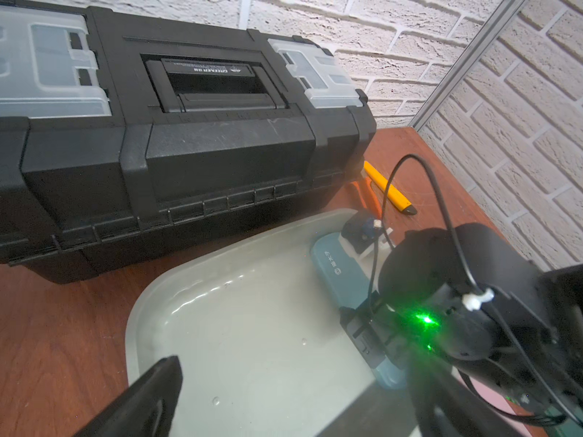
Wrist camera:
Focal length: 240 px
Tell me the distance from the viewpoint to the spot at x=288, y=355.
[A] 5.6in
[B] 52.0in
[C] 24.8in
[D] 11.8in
[D]

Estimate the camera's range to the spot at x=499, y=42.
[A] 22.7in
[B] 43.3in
[A]

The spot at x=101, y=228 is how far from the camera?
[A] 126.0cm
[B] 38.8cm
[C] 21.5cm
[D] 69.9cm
[C]

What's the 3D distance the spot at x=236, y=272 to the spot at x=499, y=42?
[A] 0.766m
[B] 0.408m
[A]

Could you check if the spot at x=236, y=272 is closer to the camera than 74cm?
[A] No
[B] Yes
[B]

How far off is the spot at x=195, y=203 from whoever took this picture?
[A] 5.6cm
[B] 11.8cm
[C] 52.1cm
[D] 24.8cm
[D]

